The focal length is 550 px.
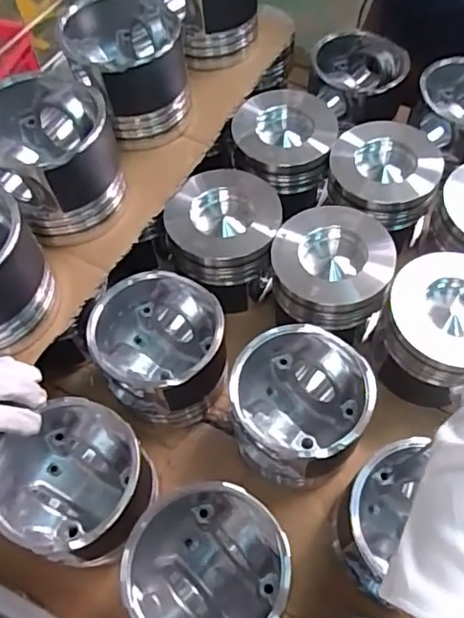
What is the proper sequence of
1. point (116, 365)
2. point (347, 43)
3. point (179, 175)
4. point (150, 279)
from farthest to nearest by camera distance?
point (347, 43) → point (179, 175) → point (150, 279) → point (116, 365)

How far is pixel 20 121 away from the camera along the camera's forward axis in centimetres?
50.6

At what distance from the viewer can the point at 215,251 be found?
50.7cm

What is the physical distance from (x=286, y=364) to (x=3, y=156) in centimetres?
28.3

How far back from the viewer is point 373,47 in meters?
0.661

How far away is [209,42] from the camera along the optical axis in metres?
0.605

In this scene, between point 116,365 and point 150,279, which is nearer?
point 116,365

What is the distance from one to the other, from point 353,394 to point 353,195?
213 millimetres

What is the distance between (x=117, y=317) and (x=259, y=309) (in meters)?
0.155

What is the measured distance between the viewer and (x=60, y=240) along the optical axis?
50.4 cm

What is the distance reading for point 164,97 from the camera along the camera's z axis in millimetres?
535

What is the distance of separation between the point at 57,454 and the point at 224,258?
221 mm

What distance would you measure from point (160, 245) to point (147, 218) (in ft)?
0.235

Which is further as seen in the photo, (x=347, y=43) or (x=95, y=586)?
(x=347, y=43)

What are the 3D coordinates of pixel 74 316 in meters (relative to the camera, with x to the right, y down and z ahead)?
(-0.132, 0.008, 0.478)

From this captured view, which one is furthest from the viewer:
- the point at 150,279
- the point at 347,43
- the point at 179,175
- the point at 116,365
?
the point at 347,43

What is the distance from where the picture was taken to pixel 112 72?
0.493 meters

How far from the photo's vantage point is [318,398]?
468mm

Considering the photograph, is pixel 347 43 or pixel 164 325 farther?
pixel 347 43

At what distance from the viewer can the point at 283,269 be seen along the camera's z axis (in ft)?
1.606

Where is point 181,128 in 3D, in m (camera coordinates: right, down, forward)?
(-0.049, -0.187, 0.584)

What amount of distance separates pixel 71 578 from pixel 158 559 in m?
0.102

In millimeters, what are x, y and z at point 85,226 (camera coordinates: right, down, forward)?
(-128, -72, 502)
